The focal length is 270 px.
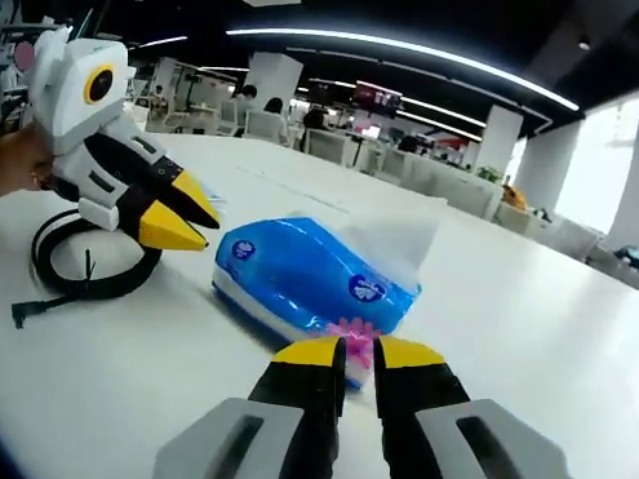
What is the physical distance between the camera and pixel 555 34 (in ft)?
5.236

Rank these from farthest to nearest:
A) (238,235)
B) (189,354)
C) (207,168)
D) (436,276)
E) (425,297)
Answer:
(207,168) → (436,276) → (425,297) → (238,235) → (189,354)

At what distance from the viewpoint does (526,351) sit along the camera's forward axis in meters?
0.210

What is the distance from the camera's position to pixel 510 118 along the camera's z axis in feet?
12.893

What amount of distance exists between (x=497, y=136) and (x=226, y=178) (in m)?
5.374

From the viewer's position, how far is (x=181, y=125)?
3674 millimetres

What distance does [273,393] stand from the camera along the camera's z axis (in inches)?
2.79

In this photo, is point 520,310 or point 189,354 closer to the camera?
point 189,354

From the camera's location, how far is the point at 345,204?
22.00 inches

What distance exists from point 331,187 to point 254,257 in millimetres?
505

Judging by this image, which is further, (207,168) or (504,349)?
(207,168)

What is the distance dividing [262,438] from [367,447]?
10.2 cm

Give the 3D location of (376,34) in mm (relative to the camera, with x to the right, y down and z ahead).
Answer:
(798, -3197, 3352)

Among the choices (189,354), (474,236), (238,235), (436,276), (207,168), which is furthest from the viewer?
(474,236)

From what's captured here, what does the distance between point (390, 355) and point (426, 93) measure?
568.2 cm

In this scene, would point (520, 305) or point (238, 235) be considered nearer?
point (238, 235)

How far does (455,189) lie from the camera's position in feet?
3.479

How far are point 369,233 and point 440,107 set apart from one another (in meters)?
5.511

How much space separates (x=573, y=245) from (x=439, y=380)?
2.572m

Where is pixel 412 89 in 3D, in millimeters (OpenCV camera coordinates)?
(1778, -2946, 4612)

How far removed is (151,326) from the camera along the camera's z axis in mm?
154

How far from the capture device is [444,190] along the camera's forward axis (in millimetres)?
1090

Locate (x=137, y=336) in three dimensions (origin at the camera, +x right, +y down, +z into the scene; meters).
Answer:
(-0.118, 0.064, 0.141)
